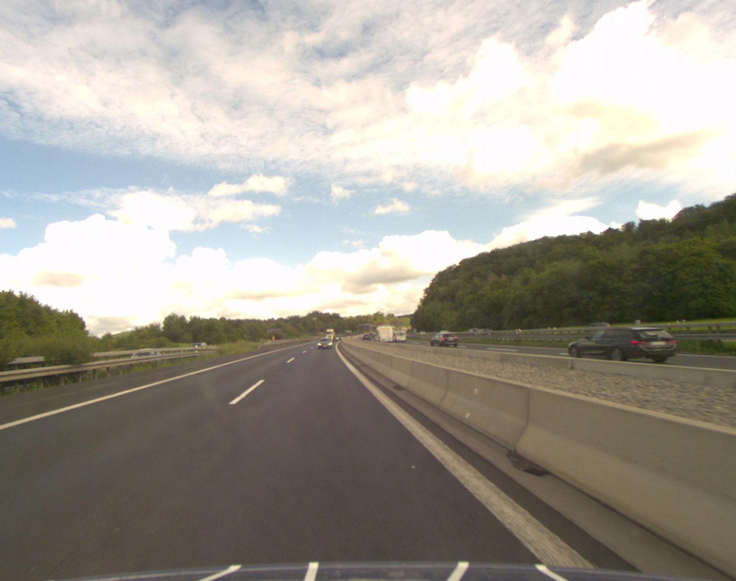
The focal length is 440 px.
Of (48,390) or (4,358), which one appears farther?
(48,390)

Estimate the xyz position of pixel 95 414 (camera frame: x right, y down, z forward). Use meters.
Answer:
(-6.45, 2.88, 9.41)

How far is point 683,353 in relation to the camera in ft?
51.5

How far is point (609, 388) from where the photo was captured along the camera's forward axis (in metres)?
7.41

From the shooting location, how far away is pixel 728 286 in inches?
3285

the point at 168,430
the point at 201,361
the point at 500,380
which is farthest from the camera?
the point at 201,361

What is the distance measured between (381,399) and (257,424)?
13.4ft

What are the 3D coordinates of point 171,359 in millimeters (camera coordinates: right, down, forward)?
(-14082, 4833, 29441)

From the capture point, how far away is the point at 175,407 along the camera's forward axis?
10.3m

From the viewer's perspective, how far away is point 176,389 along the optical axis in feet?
45.6

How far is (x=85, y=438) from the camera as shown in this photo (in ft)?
22.9

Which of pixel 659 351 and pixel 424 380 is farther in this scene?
pixel 659 351

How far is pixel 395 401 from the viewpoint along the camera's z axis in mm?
11294

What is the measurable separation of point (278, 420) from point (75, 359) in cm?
1248

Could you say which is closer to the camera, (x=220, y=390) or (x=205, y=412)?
(x=205, y=412)

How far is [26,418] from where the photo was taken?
877 cm

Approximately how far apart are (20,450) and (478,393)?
743 centimetres

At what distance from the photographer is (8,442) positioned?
6.61 metres

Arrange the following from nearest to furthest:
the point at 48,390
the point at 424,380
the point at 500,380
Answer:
the point at 500,380 < the point at 424,380 < the point at 48,390

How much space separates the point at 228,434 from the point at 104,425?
290 centimetres

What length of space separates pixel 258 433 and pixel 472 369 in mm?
6541

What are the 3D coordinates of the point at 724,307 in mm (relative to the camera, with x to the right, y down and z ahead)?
(58916, 3426, 83020)

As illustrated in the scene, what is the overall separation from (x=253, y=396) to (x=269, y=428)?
460 cm
